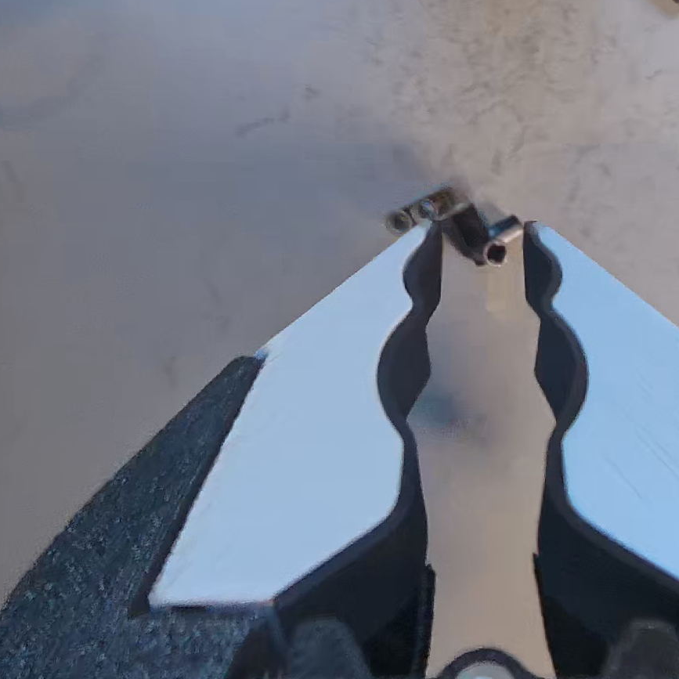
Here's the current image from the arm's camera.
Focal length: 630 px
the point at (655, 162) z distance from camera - 16 centimeters
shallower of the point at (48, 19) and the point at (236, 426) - the point at (236, 426)
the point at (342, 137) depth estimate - 18 centimeters
